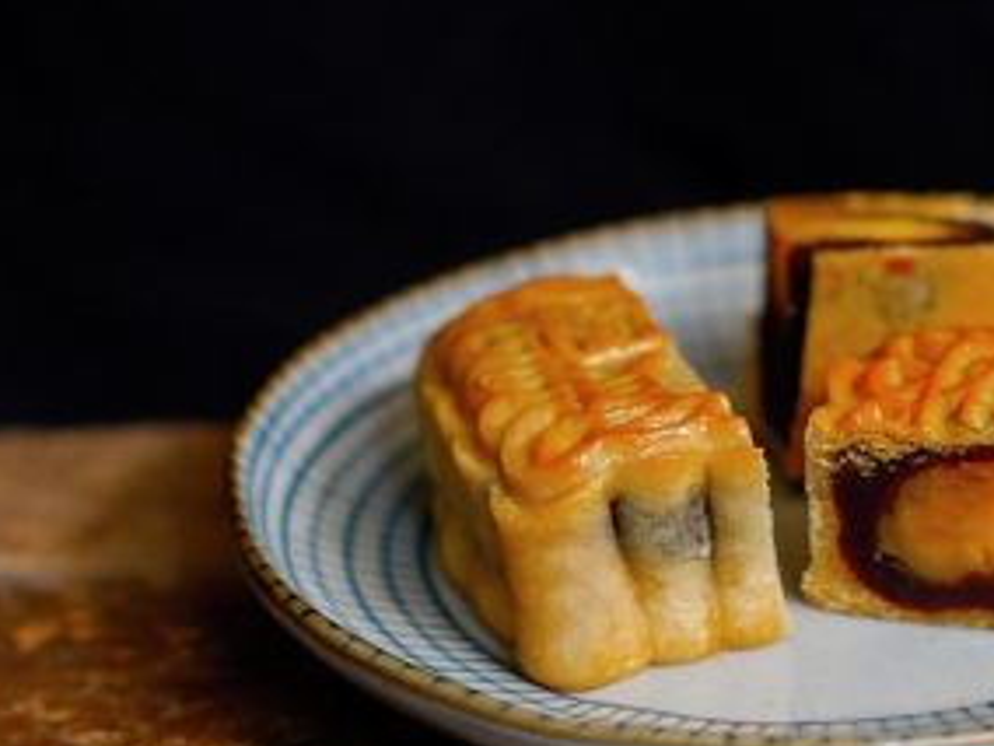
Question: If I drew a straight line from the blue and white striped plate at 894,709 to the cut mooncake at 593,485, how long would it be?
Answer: 5.0 cm.

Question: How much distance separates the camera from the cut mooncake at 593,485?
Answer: 49.5 cm.

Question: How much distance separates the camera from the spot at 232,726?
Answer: 52.7 cm.

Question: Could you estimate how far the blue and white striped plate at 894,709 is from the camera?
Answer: 49.6 cm.

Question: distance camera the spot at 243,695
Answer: 53.5 cm.

